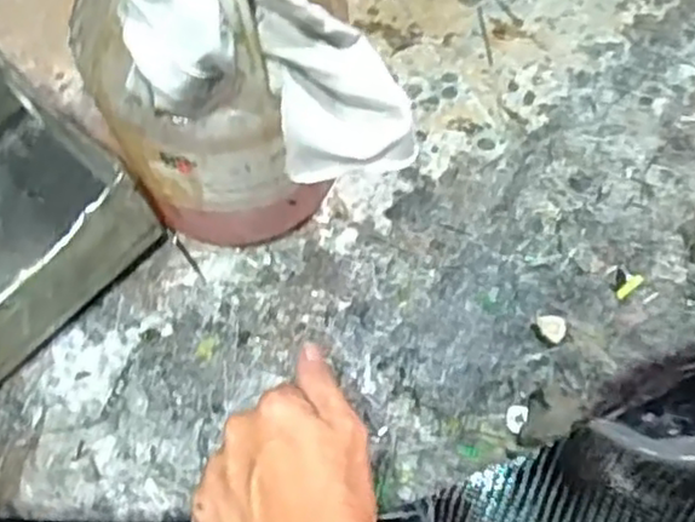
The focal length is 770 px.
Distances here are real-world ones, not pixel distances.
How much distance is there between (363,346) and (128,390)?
161mm

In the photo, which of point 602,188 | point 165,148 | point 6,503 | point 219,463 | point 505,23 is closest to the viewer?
point 219,463

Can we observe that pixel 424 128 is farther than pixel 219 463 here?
Yes

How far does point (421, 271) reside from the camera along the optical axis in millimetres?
556

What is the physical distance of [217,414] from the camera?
1.703 feet

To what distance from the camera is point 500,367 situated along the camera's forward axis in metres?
0.523

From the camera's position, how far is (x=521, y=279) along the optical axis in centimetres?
54.9

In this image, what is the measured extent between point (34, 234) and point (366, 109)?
29.3 cm

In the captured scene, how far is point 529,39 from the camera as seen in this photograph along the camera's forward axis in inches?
25.01

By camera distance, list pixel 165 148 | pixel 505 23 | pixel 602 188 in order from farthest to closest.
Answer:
pixel 505 23 > pixel 602 188 > pixel 165 148

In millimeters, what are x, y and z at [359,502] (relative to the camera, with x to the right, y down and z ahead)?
(5, 108, 357)

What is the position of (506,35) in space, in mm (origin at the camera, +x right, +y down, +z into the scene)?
(134, -189, 638)

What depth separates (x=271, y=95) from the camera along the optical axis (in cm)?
39.6

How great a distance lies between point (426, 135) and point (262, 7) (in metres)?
0.256

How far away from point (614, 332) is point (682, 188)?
127 millimetres

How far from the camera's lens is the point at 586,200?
1.890 ft

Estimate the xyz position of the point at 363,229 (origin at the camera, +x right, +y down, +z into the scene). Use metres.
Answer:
(0.012, -0.024, 0.576)

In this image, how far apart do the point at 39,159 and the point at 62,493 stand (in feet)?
0.810

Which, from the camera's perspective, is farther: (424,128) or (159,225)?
(424,128)

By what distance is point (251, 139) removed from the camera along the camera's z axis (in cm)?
41.4

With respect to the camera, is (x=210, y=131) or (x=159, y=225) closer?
(x=210, y=131)

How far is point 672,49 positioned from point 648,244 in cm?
18.4

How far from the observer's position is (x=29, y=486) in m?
0.506
